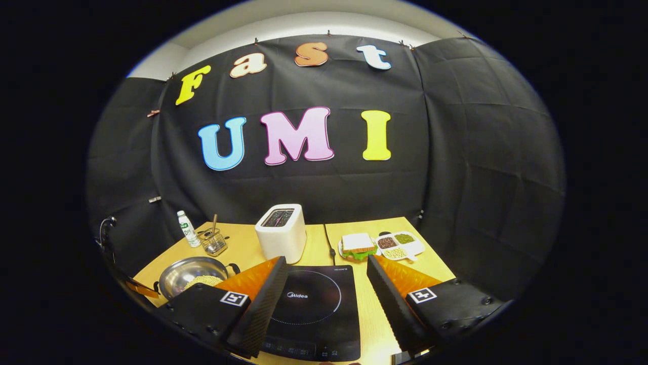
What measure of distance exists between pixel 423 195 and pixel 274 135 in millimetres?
954

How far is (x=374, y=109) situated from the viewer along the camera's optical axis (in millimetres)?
749

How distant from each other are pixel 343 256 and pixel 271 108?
2.730 feet

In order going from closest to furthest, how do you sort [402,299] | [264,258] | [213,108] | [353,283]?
[402,299]
[353,283]
[264,258]
[213,108]

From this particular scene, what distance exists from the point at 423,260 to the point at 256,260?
0.56 meters

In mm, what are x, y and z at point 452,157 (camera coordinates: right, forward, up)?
(685, 664, 177)

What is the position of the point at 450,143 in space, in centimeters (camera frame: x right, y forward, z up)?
(68.2, 66.0, 26.7)

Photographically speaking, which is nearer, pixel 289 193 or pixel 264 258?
pixel 264 258

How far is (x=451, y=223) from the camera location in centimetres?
67.9

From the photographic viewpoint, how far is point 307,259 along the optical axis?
49.6cm

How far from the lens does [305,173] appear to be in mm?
827

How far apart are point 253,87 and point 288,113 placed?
1.000ft

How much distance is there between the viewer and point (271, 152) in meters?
0.79

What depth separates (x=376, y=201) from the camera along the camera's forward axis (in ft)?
2.87

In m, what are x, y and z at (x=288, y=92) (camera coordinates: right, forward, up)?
(-0.196, 0.703, 0.567)

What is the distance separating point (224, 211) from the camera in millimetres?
842

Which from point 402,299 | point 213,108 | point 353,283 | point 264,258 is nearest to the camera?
point 402,299

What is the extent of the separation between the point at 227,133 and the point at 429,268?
3.685 feet

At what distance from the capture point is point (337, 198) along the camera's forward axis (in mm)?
865

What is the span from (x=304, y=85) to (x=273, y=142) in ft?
1.28

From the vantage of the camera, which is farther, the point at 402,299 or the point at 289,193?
the point at 289,193

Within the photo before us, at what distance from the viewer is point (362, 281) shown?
14.35 inches

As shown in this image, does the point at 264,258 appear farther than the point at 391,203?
No
